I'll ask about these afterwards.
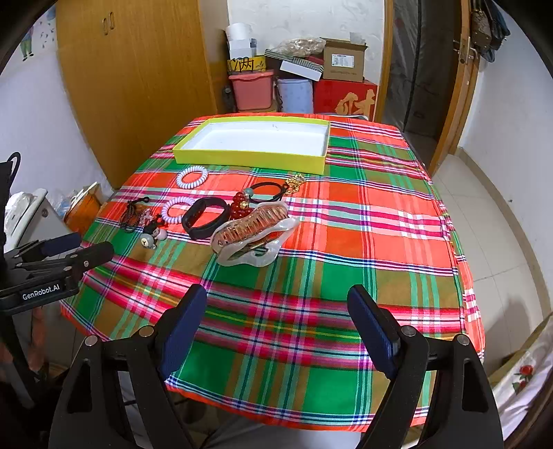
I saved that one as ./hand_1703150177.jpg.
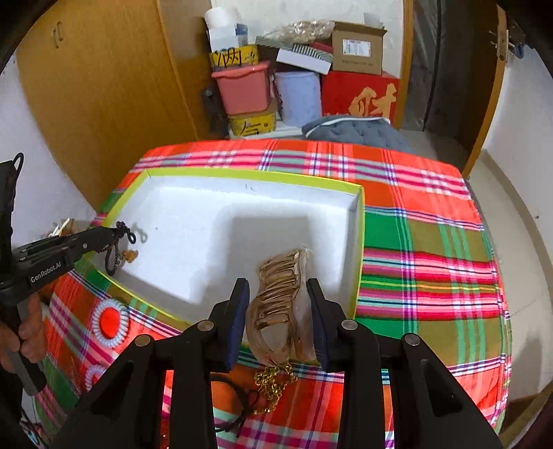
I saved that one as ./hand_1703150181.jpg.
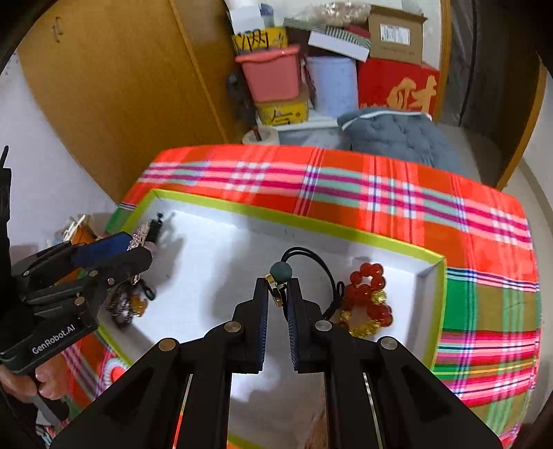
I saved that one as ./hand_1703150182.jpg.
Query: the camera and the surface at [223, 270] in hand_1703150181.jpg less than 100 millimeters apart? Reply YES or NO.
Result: NO.
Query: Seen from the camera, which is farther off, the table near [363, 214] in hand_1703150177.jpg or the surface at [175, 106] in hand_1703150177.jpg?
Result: The surface at [175, 106] in hand_1703150177.jpg.
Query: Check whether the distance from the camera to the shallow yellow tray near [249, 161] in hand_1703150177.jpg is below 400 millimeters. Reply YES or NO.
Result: YES.
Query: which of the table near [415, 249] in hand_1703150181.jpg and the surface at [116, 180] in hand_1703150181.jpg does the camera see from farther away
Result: The surface at [116, 180] in hand_1703150181.jpg.
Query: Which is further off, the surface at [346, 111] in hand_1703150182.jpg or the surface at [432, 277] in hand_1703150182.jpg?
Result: The surface at [346, 111] in hand_1703150182.jpg.
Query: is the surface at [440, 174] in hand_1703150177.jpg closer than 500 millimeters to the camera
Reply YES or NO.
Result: NO.
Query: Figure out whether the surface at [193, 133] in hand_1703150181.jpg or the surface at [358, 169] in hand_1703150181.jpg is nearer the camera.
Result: The surface at [358, 169] in hand_1703150181.jpg.
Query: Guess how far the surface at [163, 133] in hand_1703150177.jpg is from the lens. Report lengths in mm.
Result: 820 millimeters.
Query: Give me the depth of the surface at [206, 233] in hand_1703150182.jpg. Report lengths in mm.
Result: 193 millimeters.
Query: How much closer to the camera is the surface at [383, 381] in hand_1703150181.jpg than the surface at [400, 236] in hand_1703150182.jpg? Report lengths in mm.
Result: 48 millimeters.
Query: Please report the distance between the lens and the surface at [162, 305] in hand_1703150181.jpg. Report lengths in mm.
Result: 167 millimeters.
